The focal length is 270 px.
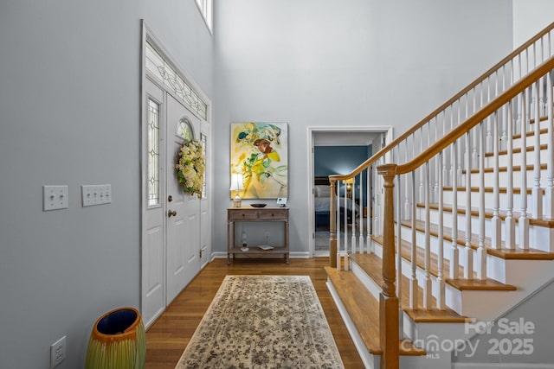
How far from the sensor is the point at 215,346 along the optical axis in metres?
1.87

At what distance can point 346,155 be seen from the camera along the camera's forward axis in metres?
9.17

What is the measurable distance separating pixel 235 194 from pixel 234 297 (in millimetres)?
1834

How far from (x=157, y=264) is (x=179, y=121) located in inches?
58.1

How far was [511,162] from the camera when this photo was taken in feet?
4.90

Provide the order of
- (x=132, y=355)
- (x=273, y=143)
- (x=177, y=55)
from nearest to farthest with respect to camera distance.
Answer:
(x=132, y=355)
(x=177, y=55)
(x=273, y=143)

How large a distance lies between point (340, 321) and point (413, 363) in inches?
29.4

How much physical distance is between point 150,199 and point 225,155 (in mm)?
2028

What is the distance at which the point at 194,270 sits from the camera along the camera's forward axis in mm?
3299

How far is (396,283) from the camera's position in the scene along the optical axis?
184 cm

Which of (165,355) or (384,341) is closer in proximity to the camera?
(384,341)

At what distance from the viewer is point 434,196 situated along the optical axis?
3.84 metres

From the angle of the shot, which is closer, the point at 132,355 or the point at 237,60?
the point at 132,355

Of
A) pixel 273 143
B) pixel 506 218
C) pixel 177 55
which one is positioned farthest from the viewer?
pixel 273 143

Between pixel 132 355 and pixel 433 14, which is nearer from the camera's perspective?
pixel 132 355

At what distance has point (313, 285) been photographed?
2.99 metres

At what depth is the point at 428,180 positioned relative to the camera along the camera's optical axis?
1533 mm

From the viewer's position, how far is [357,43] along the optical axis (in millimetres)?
4270

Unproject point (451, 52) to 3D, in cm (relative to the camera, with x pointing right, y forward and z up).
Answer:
(277, 426, 211)

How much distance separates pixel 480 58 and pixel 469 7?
0.84 metres

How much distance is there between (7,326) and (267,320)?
163cm

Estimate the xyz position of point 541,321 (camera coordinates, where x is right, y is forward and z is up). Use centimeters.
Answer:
(147, 149, -76)

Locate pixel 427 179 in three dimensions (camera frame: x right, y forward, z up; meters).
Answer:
(0.86, 1.54, 0.03)
